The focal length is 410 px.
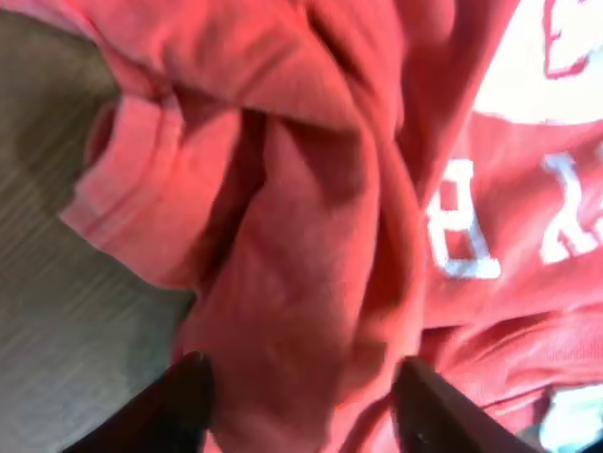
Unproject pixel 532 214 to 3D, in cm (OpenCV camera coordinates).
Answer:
(8.2, -0.4, 14.5)

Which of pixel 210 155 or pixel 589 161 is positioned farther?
pixel 589 161

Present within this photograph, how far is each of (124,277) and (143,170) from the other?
0.04 m

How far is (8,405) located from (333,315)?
11.9 cm

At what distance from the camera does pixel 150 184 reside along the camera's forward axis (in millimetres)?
113

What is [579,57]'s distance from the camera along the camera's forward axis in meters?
0.14

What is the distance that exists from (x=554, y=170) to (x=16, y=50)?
6.85 inches

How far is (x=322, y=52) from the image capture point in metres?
0.11

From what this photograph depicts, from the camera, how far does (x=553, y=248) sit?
0.502 feet

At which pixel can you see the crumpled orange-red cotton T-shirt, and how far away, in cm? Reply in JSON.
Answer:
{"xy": [317, 189], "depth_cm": 11.0}

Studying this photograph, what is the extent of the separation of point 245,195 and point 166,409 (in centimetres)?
6.8

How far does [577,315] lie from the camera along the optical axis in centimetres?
16.7

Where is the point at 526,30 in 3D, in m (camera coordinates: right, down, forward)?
(0.072, -0.062, 0.129)

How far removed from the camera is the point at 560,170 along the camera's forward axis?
0.477 ft

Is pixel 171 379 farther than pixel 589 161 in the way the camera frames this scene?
No

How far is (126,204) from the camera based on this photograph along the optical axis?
11.4 centimetres

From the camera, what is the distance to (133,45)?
107 millimetres

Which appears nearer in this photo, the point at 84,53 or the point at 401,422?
the point at 401,422
